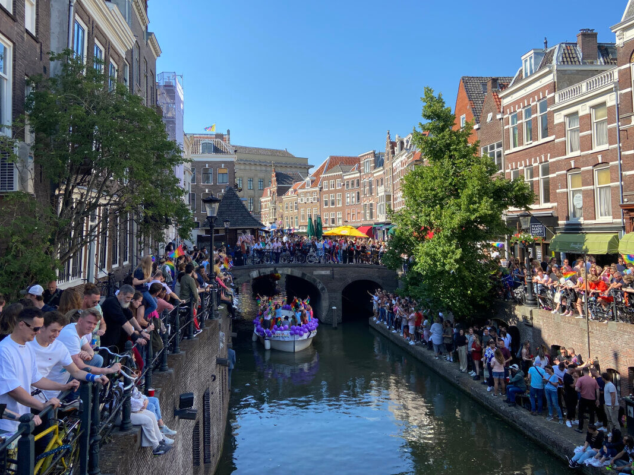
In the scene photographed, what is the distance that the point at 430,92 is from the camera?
21148mm

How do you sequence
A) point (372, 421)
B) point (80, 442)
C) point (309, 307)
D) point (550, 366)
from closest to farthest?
point (80, 442) → point (550, 366) → point (372, 421) → point (309, 307)

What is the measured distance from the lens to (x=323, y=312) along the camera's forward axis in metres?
35.8

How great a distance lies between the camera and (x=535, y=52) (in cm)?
2682

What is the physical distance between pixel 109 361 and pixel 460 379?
1525 centimetres

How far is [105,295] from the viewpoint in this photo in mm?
15885

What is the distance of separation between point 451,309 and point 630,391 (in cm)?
813

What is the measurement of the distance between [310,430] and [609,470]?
856 cm

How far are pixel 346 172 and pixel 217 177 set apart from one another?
21697mm

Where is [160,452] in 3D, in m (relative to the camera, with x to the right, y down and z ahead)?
(-1.82, 2.51, 6.14)

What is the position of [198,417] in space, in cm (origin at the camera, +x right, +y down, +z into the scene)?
(-247, 375, 1099)

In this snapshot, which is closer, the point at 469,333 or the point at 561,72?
the point at 469,333

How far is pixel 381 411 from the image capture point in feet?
59.2

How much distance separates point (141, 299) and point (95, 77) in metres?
6.27

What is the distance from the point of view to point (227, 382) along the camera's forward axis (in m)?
18.4

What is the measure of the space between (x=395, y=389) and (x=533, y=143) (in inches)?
556

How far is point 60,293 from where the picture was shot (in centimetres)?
992

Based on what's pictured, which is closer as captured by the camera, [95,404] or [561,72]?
[95,404]

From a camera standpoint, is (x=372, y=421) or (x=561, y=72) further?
(x=561, y=72)

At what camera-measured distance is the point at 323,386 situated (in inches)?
845

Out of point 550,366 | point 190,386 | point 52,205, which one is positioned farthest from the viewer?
point 550,366

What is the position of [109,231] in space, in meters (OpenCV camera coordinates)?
(-6.96, -0.21, 17.71)

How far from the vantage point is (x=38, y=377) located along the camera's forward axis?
4.46 metres
